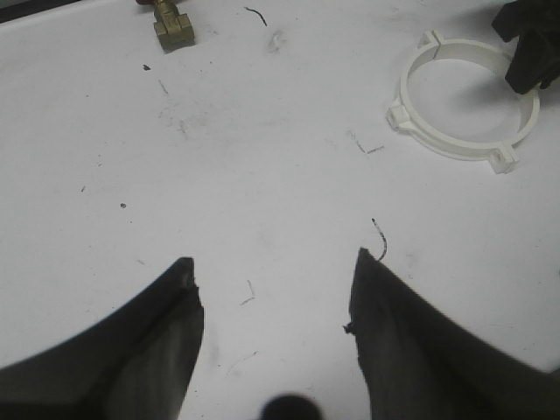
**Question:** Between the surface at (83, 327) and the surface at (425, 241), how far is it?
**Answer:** 26.2 centimeters.

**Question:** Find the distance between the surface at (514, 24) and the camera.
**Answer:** 31.2 centimeters.

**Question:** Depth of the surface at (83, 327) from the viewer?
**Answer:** 31.0 centimeters.

